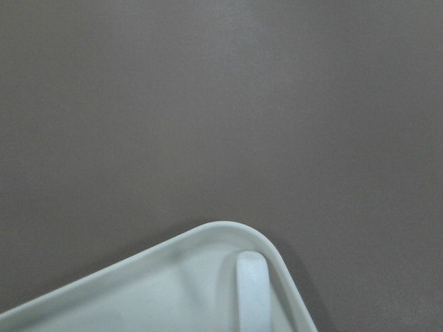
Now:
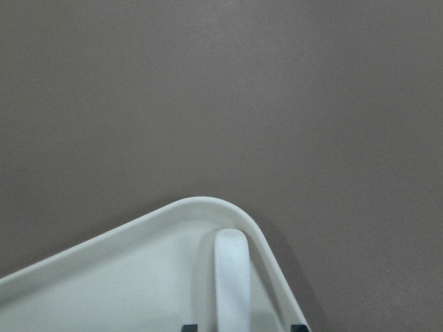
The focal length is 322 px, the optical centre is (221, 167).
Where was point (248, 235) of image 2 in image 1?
[267, 258]
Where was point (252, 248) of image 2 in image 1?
[271, 270]
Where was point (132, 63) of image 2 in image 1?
[156, 90]
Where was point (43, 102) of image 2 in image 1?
[71, 127]
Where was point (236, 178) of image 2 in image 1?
[254, 202]
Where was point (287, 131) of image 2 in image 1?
[302, 157]
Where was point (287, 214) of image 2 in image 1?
[303, 237]
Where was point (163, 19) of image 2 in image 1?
[184, 47]
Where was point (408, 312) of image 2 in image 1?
out of view
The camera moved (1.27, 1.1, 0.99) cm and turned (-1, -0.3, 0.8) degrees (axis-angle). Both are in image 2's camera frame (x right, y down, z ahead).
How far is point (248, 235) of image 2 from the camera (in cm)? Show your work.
Match in image 1: (267, 258)
Lens distortion: small
Corrected for the turn = (267, 258) rotated by (1, 0.3, -0.8) degrees = (270, 251)
Shift in x = 270 - 248 = 22 px
Pixels from centre = 270 - 221 = 49 px
Depth = (focal length · move right - pixels from centre · move ahead) / shift = (322 · 1.27 - 49 · 0.99) / 22 = (408.94 - 48.51) / 22 = 360.43 / 22 = 16.4 cm
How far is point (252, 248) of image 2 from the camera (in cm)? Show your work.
Match in image 1: (271, 270)
Lens distortion: small
Corrected for the turn = (271, 270) rotated by (1, 0.3, -0.8) degrees = (274, 263)
Shift in x = 274 - 252 = 22 px
Pixels from centre = 274 - 221 = 53 px
Depth = (focal length · move right - pixels from centre · move ahead) / shift = (322 · 1.27 - 53 · 0.99) / 22 = (408.94 - 52.47) / 22 = 356.47 / 22 = 16.2 cm
